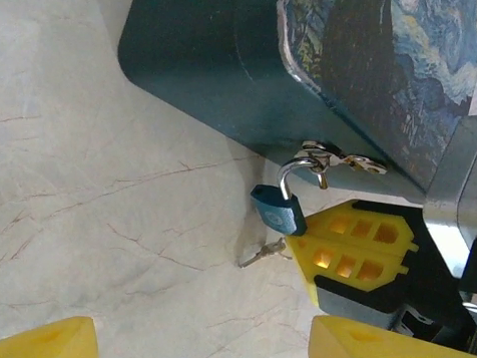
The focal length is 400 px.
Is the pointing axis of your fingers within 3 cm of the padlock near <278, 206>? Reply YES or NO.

NO

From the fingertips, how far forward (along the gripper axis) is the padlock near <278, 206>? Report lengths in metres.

0.097 m

